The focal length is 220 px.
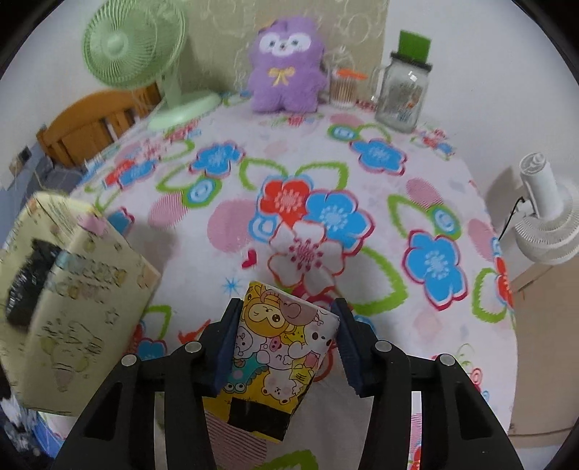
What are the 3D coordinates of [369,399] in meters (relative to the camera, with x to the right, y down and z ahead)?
(0.058, 0.108, 0.125)

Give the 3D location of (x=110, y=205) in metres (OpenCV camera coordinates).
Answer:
(-0.249, -0.059, 0.237)

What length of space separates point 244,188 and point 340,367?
197 mm

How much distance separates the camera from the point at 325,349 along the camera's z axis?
0.097 m

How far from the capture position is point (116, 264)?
12.1 cm

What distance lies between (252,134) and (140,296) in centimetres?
26.7

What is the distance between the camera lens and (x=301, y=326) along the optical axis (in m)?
0.100

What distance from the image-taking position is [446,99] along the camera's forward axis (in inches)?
12.78

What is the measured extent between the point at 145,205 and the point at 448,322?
346 millimetres

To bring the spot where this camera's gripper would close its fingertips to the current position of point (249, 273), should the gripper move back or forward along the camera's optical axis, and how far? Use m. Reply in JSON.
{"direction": "forward", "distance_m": 0.052}

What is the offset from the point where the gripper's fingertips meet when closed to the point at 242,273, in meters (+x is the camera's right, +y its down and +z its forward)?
(-0.038, -0.015, 0.052)

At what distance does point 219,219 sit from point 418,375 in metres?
0.204

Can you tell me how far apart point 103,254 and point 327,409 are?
18.3 cm

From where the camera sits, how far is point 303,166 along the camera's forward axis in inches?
10.01

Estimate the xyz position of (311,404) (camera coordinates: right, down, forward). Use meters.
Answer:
(0.016, 0.108, 0.126)

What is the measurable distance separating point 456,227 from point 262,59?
39.3cm

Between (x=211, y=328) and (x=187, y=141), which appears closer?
(x=211, y=328)

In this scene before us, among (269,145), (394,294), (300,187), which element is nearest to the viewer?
(394,294)

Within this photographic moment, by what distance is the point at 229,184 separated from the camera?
0.785 ft

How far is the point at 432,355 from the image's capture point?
13.7cm

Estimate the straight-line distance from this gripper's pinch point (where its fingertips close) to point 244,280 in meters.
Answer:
0.061

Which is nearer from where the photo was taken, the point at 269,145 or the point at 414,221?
the point at 414,221

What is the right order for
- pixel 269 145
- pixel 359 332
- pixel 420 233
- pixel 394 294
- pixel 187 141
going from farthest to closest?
pixel 187 141, pixel 269 145, pixel 420 233, pixel 394 294, pixel 359 332

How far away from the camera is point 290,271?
0.181 m

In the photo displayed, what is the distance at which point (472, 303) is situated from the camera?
0.157 metres

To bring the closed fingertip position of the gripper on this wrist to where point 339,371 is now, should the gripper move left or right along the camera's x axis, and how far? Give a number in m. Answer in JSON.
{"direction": "right", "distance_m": 0.036}
